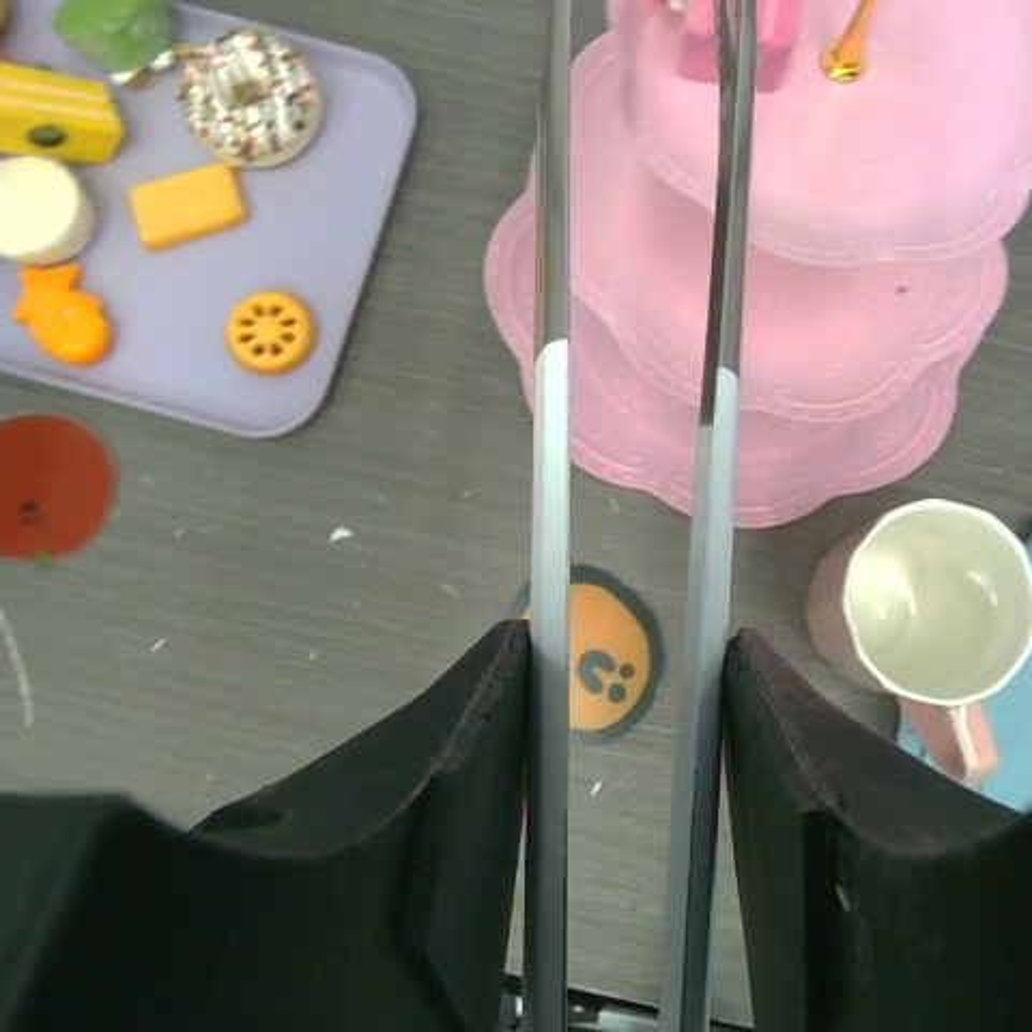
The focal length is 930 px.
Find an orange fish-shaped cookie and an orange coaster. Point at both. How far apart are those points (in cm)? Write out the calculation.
Orange fish-shaped cookie: pixel (54, 310), depth: about 47.0 cm
Orange coaster: pixel (29, 478), depth: about 47.7 cm
Offset across the image: about 8.7 cm
Depth offset = 47.7 - 47.0 = 0.7 cm
Straight-line distance = sqrt(offset across the image^2 + depth offset^2) = sqrt(8.7^2 + 0.7^2) = 8.7 cm
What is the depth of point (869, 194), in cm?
28.8
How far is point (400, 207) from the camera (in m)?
0.505
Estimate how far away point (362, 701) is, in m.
0.471
